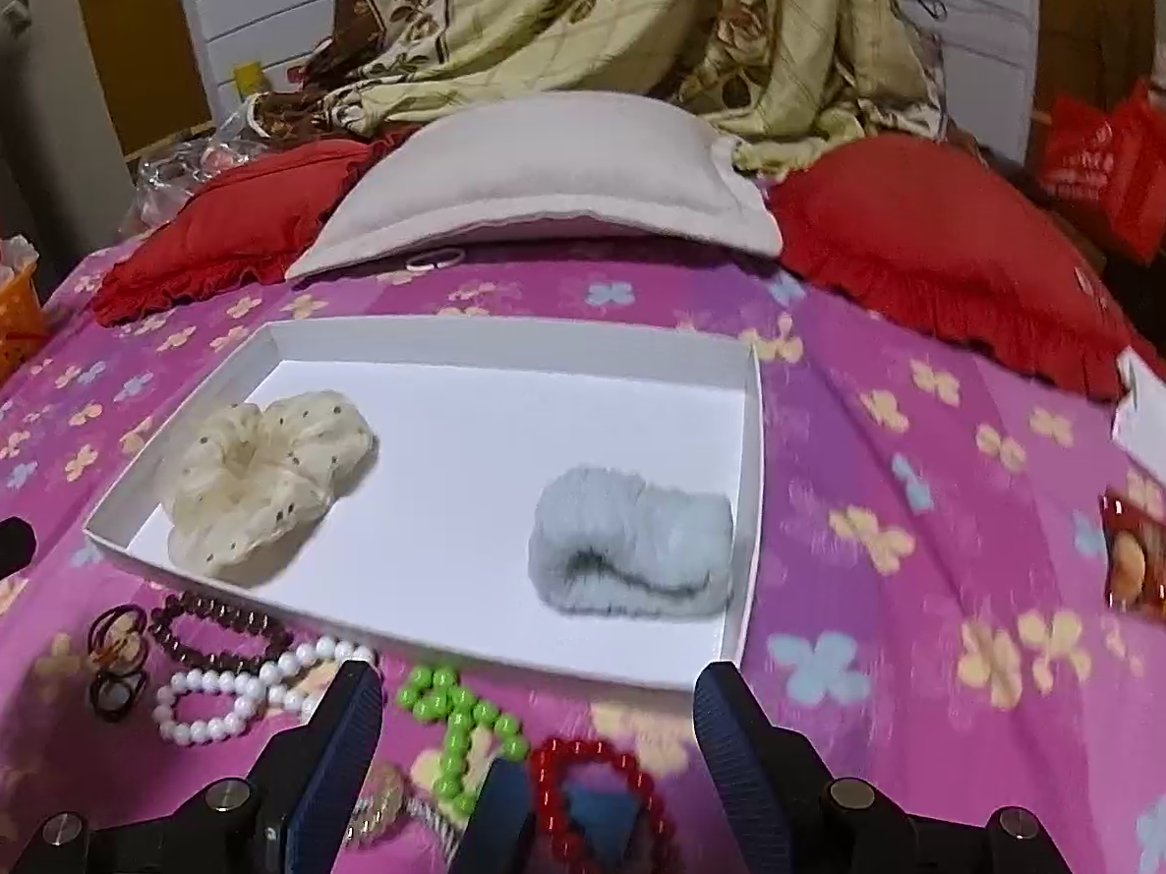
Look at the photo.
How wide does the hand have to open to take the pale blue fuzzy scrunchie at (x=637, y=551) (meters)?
approximately 0.077 m
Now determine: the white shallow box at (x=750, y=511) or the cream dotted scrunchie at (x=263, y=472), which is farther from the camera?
the cream dotted scrunchie
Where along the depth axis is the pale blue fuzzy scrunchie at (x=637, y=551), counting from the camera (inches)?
approximately 8.6 in
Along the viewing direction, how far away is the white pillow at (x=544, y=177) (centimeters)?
approximately 42.9 cm
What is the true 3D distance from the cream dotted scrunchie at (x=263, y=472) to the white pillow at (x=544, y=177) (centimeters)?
approximately 32.1 cm
